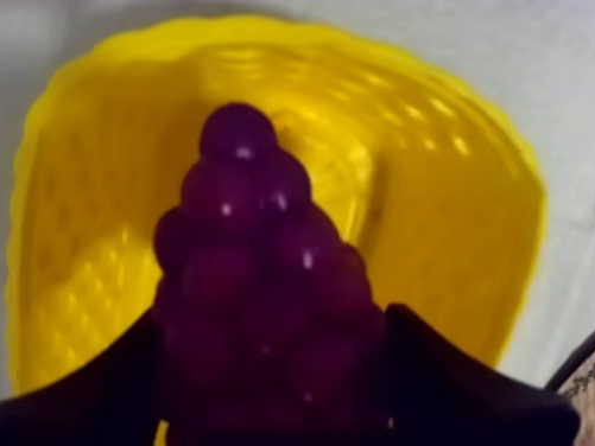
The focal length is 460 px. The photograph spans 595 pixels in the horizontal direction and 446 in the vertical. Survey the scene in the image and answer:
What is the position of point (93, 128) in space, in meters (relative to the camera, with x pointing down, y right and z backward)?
(-0.040, -0.086, -0.177)

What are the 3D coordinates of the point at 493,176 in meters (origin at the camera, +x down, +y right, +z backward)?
(-0.019, 0.079, -0.172)

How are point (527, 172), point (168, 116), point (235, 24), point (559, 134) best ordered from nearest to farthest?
1. point (235, 24)
2. point (527, 172)
3. point (168, 116)
4. point (559, 134)

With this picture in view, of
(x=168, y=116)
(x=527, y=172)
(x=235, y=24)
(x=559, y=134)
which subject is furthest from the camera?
(x=559, y=134)

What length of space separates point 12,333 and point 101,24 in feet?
0.587

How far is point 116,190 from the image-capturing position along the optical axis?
21.7cm

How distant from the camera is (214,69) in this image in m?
0.209

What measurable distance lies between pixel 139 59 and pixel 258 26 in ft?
0.155

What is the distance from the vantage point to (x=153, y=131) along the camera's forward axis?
0.741 feet

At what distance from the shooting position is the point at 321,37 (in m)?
0.139

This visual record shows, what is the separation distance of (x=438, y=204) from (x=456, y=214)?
0.050ft

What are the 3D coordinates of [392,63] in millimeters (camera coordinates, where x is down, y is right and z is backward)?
(-54, 33, -147)

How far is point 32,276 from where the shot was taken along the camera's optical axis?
6.27 inches

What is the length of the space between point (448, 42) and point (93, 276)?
236 mm

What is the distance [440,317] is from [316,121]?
12.1cm

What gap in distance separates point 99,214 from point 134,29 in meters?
0.110

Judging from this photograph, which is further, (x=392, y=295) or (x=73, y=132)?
(x=392, y=295)

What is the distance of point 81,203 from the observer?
188 mm

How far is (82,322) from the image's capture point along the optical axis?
21.1 cm

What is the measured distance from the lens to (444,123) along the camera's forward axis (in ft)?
0.611

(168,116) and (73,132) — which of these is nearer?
(73,132)

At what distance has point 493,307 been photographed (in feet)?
0.551

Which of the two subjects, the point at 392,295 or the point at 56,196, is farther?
the point at 392,295
